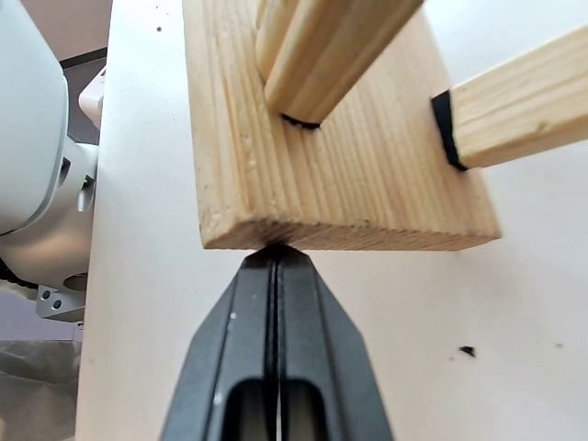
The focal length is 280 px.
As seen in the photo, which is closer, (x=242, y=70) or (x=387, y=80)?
(x=242, y=70)

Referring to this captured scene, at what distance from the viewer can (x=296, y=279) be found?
76mm

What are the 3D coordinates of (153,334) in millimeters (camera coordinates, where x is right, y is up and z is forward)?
(-71, -53, 152)

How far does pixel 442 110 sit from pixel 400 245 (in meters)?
0.059

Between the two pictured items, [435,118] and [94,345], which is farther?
[94,345]

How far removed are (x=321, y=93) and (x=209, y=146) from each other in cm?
3.6

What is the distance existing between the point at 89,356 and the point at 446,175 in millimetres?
197

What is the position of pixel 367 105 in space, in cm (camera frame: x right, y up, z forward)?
(3.0, 4.8, 10.2)

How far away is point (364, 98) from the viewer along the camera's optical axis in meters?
0.102

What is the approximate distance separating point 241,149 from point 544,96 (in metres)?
0.099

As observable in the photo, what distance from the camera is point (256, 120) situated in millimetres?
81

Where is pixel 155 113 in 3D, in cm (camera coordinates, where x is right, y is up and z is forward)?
(-10.4, 10.0, 22.5)

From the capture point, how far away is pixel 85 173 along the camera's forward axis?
0.195m

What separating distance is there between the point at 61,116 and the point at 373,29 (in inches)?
7.68

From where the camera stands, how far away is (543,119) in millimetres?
89

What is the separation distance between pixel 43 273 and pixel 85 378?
0.088 meters

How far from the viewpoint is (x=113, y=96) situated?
242 millimetres

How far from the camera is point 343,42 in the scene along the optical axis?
0.209 ft

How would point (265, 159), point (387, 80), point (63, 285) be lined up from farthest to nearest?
1. point (63, 285)
2. point (387, 80)
3. point (265, 159)

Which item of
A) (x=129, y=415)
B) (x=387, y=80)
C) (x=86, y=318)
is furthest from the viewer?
(x=86, y=318)

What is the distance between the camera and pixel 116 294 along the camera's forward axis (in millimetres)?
165

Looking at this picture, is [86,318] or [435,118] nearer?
[435,118]

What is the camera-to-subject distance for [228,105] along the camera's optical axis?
8.0 cm
